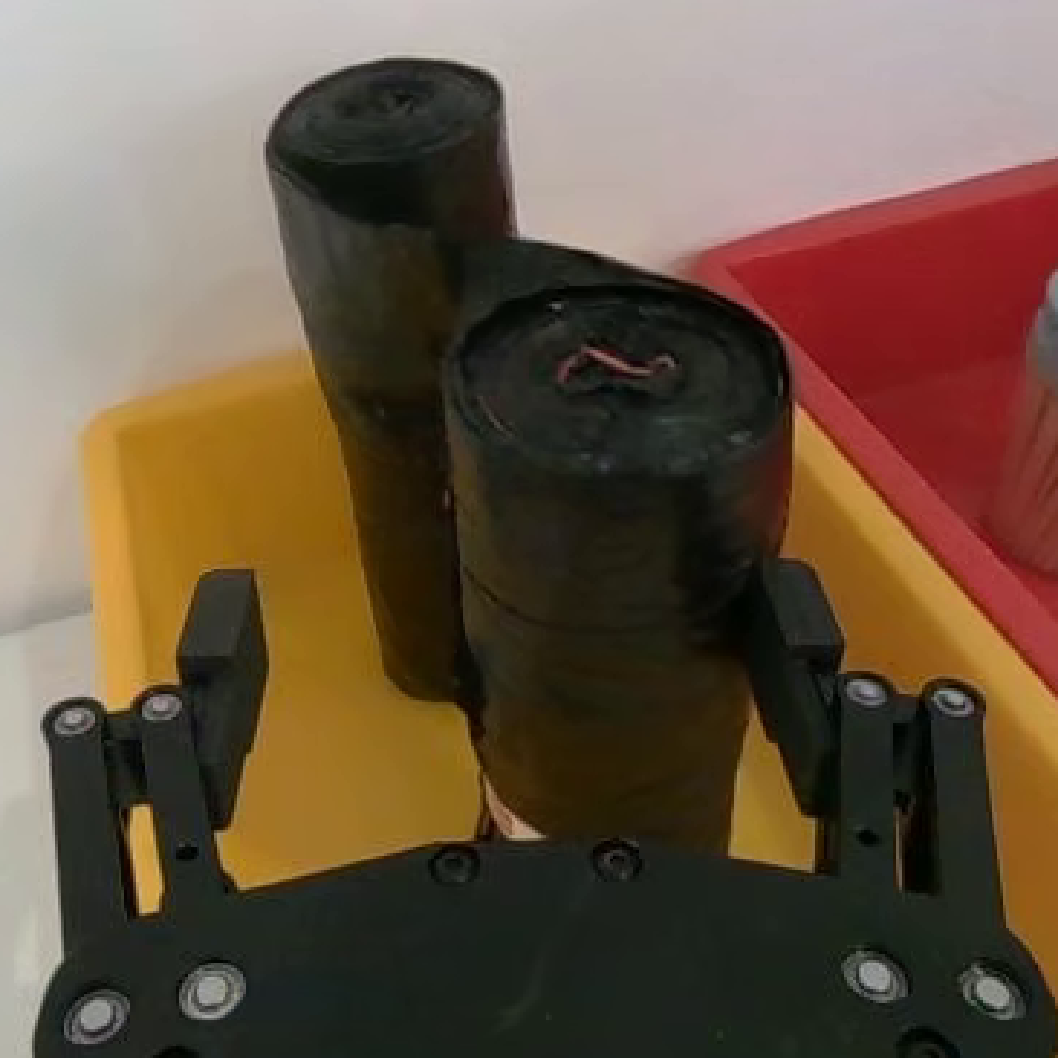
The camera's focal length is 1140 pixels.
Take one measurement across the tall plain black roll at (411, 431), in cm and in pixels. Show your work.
True span: about 16.2 cm
Edges: (378, 63), (436, 699)
Span in pixels = sqrt((436 - 378)^2 + (699 - 63)^2) = 639 px
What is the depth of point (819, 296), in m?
0.368
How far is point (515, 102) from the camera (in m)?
0.307
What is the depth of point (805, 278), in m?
0.362
